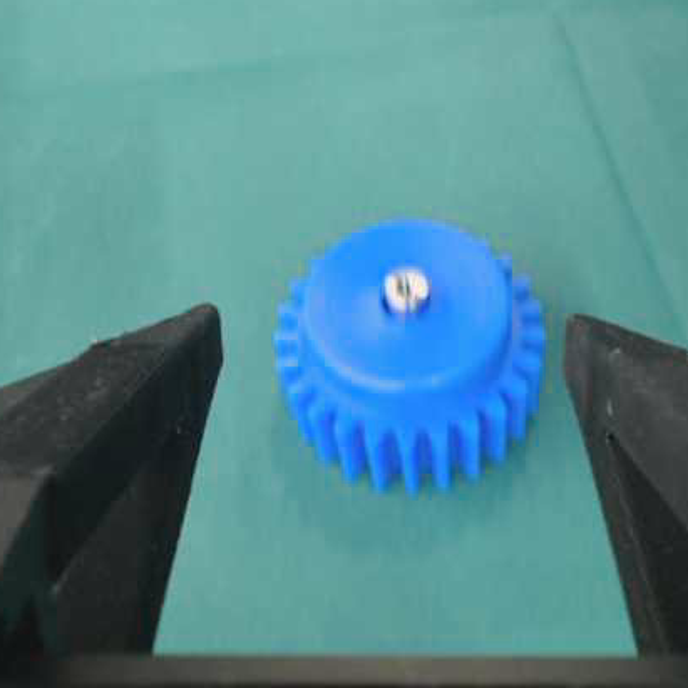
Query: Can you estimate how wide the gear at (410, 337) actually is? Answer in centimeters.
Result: ~7.8 centimeters
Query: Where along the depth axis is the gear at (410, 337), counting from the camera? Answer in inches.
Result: ~11.8 inches
